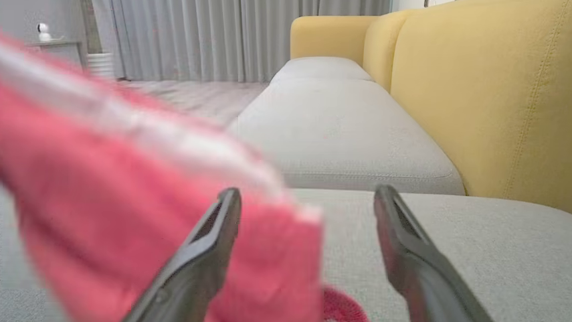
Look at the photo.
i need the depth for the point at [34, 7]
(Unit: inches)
Roughly 107.8 in.
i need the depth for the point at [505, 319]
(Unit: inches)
Roughly 9.6 in.
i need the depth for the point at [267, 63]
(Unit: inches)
Roughly 149.0 in.
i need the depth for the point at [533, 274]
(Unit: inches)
Roughly 11.5 in.
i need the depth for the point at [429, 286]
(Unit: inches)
Roughly 2.7 in.
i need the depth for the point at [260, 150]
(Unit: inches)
Roughly 26.7 in.
